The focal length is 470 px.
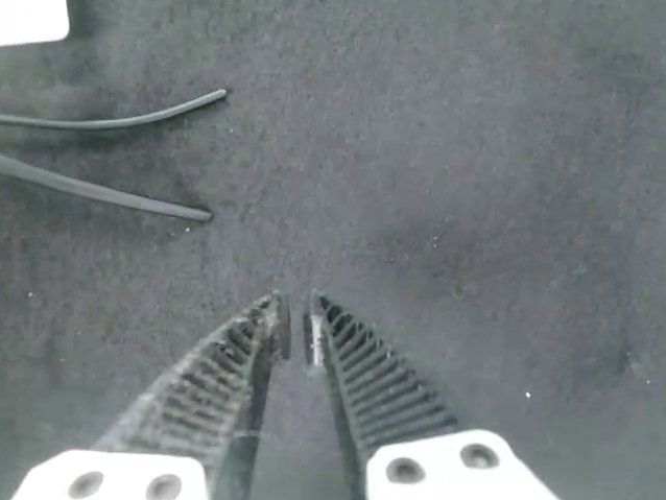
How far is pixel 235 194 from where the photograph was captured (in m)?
0.172

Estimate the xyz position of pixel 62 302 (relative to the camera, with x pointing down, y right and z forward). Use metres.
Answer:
(0.019, -0.097, 0.170)

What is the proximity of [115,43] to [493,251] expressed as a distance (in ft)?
0.512

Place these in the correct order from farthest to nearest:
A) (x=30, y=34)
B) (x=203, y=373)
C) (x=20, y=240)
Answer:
(x=20, y=240) > (x=30, y=34) > (x=203, y=373)

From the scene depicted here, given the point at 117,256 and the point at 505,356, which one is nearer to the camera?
the point at 117,256

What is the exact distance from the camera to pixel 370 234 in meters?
0.180

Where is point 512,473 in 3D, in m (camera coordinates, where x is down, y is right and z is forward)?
(0.035, 0.028, 0.075)

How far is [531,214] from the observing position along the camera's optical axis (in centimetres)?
18.7

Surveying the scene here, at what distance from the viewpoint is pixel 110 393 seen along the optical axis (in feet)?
0.580

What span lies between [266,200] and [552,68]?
0.118 metres

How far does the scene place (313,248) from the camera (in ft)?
0.585

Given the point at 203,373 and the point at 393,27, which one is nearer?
the point at 203,373

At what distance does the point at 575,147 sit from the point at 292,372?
0.459 ft

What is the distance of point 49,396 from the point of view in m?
0.174

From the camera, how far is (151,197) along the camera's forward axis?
0.553 feet

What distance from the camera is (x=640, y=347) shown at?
202mm

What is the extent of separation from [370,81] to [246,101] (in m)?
0.045

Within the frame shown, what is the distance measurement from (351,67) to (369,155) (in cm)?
3.2

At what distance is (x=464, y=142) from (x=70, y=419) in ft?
0.589

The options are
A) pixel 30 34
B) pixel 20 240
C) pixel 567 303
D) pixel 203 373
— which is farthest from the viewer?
pixel 567 303

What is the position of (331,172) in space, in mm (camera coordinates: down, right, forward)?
(-29, -1, 175)

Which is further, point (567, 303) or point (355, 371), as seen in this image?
point (567, 303)

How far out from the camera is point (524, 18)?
6.88 inches
